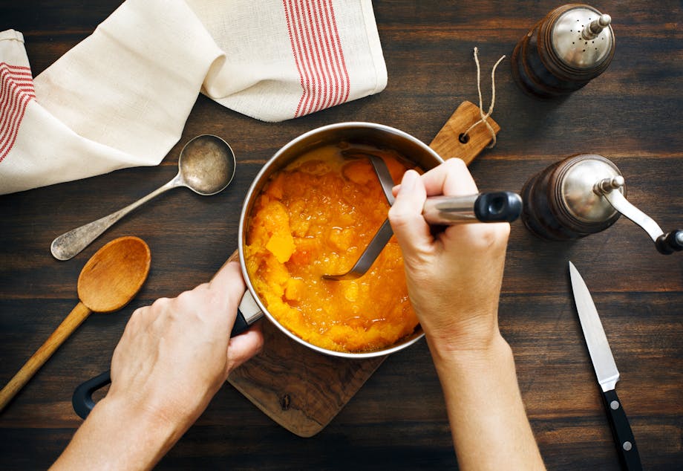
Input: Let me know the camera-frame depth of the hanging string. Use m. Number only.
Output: 0.563
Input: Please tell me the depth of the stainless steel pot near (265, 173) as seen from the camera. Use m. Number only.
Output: 0.493
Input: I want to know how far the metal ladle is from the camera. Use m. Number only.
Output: 0.572
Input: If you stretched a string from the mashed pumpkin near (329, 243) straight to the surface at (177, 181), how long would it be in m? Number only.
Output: 0.154
